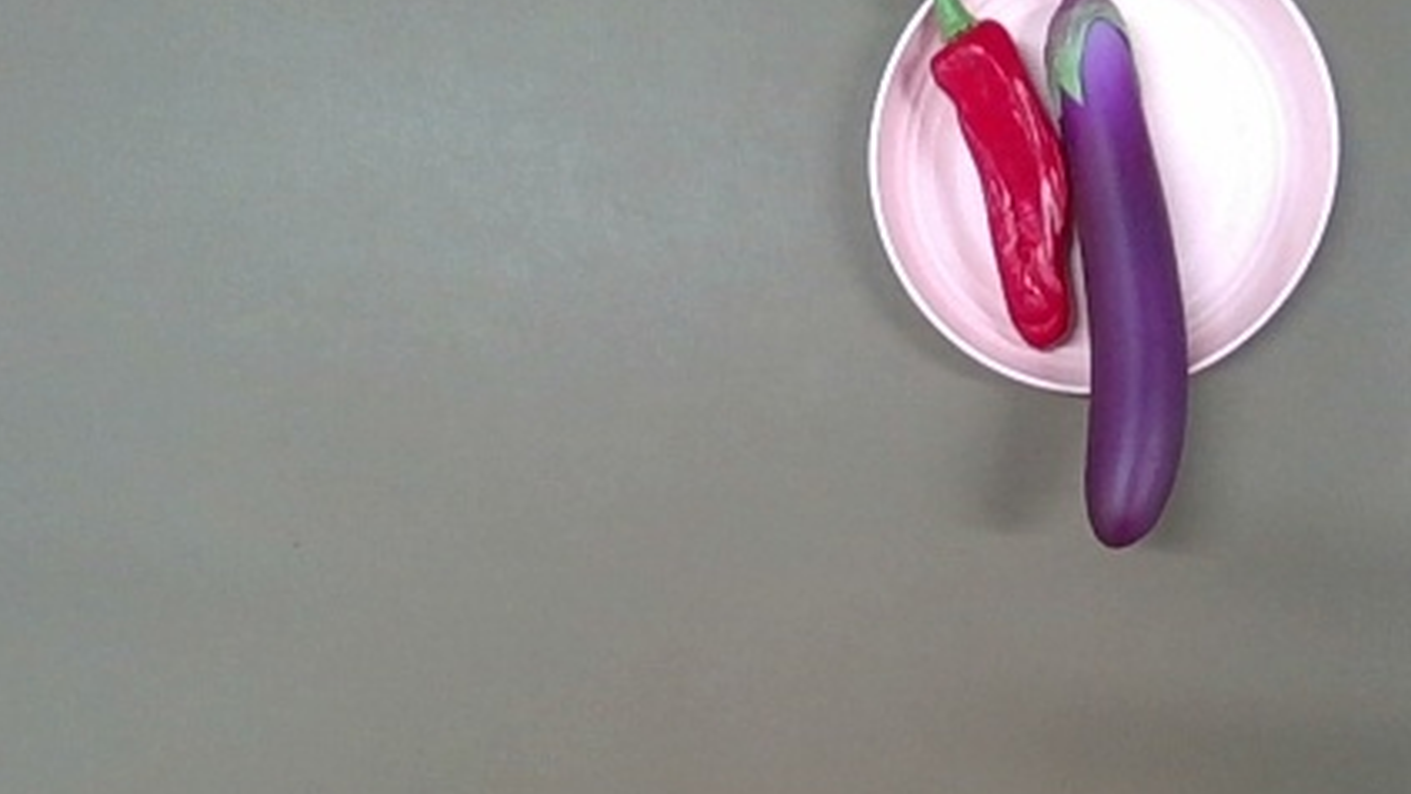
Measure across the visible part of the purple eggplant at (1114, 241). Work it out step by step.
Physical span: about 3.8 cm
Edge pixels: (1079, 245), (1172, 237)
Span in the image = sqrt((1172 - 1079)^2 + (245 - 237)^2) = 93 px
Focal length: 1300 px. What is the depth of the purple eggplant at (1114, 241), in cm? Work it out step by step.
Distance from the camera = focal length * physical span / span in the image = 1300 * 3.8 / 93 = 53.1 cm
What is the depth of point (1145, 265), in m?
0.522
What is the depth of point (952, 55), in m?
0.529
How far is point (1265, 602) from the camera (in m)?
0.605
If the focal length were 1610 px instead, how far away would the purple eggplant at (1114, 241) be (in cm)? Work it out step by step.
Distance from the camera = focal length * physical span / span in the image = 1610 * 3.8 / 93 = 65.8 cm
